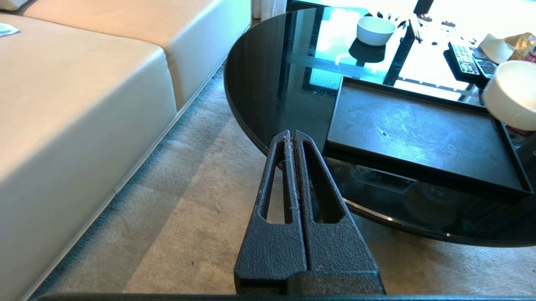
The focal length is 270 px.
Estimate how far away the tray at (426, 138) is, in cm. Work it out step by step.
Real size ≈ 35.5 cm
Opposite edges: (332, 117), (518, 159)
Size in pixels = √((518 - 332)² + (159 - 117)²) = 191 px
Depth = focal length · real size / size in pixels = 270 · 35.5 / 191 = 50.2 cm
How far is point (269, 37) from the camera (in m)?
0.819
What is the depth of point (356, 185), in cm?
46.6
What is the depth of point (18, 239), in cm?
51.4
